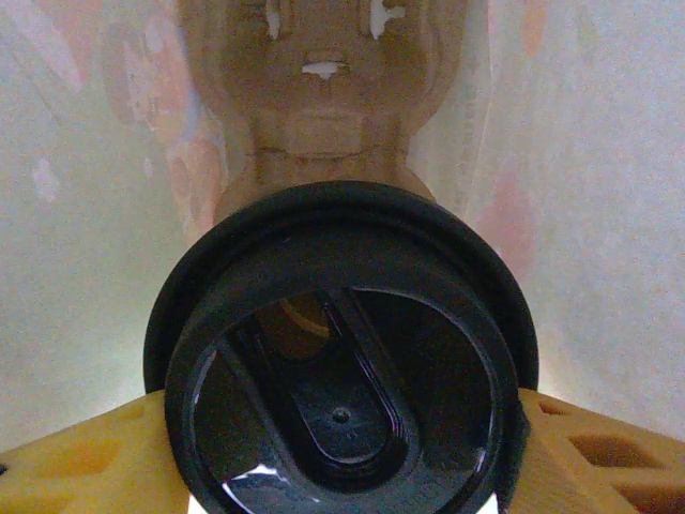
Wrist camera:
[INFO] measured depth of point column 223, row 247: 3.5 in
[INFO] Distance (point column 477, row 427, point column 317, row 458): 1.3 in
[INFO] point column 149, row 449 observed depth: 2.9 in
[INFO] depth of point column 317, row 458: 3.4 in
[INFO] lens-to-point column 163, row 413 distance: 3.2 in
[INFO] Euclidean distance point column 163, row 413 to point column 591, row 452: 3.0 in
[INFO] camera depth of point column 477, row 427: 3.2 in
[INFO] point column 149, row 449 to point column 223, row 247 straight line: 1.6 in
